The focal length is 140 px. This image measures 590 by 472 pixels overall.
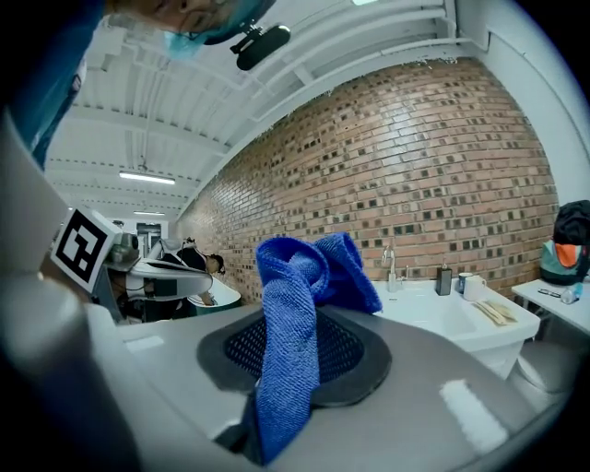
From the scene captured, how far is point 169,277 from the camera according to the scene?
111mm

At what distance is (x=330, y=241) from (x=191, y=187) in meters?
4.460

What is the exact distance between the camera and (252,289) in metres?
1.483

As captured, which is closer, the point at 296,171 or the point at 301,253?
the point at 301,253

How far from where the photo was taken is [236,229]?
1708mm

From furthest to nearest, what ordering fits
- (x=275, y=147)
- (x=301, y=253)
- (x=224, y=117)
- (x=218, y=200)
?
(x=218, y=200), (x=224, y=117), (x=275, y=147), (x=301, y=253)

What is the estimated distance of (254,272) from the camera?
1.448 m

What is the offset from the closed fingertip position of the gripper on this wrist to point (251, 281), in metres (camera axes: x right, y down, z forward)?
(-0.503, 0.483, 1.388)

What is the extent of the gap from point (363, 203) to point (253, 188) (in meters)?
1.181

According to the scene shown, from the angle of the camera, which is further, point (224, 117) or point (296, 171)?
point (224, 117)

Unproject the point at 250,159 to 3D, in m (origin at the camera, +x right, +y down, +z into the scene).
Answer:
(-0.582, -0.957, 1.594)

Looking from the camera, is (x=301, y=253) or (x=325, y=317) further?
(x=301, y=253)

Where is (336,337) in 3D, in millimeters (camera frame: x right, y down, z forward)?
(24, 63, 71)

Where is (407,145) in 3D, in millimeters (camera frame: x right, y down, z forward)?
(673, -539, 619)

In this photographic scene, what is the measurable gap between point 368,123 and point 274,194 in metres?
0.974

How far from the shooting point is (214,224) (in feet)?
7.216

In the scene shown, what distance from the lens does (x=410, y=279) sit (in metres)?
0.620

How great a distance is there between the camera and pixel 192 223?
3323 millimetres

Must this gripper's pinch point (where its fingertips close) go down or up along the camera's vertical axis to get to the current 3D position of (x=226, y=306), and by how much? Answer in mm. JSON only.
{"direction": "down", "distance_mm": 708}

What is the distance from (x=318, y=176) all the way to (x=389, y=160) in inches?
19.75

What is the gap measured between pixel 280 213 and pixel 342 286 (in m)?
1.168

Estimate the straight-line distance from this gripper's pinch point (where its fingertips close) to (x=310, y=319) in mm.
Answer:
34

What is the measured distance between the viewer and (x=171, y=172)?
2.543 m

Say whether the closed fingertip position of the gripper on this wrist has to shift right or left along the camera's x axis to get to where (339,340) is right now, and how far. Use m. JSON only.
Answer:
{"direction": "right", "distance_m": 0.033}

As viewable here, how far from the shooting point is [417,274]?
1.974 feet

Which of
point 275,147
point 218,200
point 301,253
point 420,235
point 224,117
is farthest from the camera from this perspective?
point 218,200

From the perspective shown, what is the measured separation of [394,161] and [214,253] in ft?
8.559
